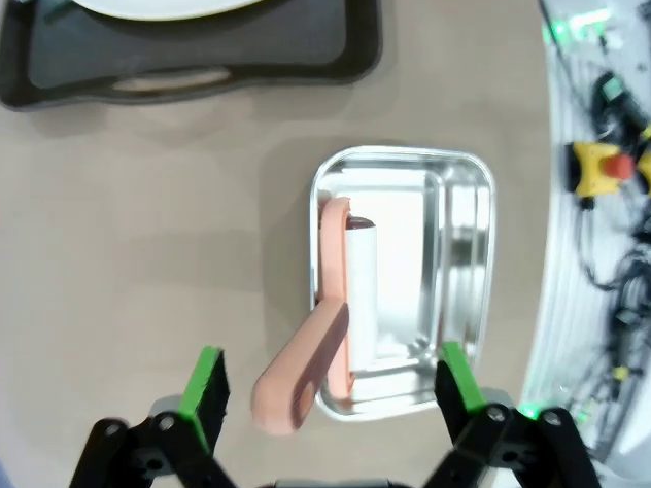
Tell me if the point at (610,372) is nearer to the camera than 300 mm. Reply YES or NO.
NO
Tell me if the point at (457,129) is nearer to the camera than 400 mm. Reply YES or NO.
YES
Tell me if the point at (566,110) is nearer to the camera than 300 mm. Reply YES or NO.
NO
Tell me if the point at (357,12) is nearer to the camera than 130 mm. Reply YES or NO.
NO
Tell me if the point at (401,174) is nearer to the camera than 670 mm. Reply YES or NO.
YES
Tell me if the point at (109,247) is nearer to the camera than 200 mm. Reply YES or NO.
NO
